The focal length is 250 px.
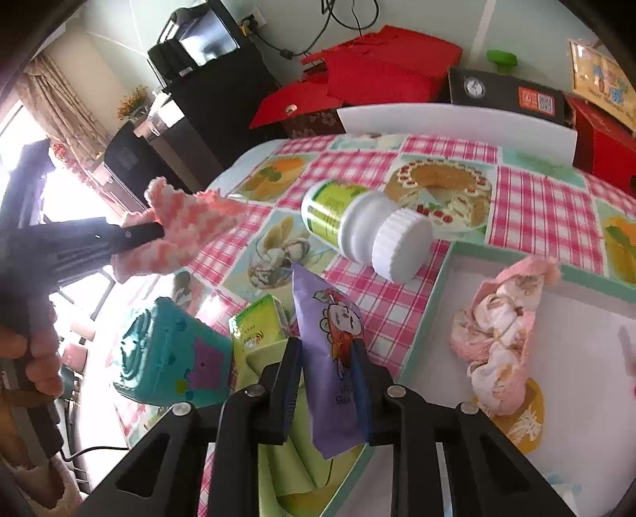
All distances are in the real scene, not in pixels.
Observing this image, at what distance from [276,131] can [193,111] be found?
0.895 ft

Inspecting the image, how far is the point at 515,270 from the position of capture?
100mm

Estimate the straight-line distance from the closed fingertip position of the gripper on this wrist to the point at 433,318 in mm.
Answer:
71

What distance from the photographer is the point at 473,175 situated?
203 millimetres

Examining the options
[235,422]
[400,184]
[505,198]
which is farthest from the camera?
[400,184]

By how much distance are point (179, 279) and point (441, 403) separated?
1.101 ft

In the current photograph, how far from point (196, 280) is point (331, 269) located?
0.604 ft

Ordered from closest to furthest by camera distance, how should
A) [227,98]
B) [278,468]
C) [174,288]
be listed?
1. [278,468]
2. [174,288]
3. [227,98]

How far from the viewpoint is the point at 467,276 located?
0.505 feet

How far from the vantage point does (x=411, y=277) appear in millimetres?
172

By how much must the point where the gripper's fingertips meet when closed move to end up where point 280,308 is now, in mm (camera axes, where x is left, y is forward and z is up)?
(34, 65, 14)

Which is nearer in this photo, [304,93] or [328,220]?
[328,220]

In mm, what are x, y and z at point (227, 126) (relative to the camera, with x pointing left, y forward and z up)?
(266, 551, 433)

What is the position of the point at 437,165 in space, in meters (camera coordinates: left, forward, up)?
(-0.129, 0.231, 0.130)

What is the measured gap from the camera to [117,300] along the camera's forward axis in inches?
15.34

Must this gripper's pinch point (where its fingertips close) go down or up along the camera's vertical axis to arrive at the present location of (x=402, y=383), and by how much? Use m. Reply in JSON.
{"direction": "down", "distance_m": 0.019}

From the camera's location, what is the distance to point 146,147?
1.569 ft

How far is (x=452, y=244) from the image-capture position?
141mm

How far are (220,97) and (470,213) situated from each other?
0.68m

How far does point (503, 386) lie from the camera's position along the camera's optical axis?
80 mm

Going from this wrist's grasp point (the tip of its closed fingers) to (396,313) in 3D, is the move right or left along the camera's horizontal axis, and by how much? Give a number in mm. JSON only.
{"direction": "right", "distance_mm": 52}

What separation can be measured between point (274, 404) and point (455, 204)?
218 mm

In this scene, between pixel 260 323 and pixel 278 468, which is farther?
pixel 260 323

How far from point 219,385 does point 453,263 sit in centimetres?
20.3

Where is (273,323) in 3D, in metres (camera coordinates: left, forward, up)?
(0.036, 0.176, -0.032)

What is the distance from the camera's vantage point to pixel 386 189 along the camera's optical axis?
24.3cm

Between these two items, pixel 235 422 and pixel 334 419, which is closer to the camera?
pixel 235 422
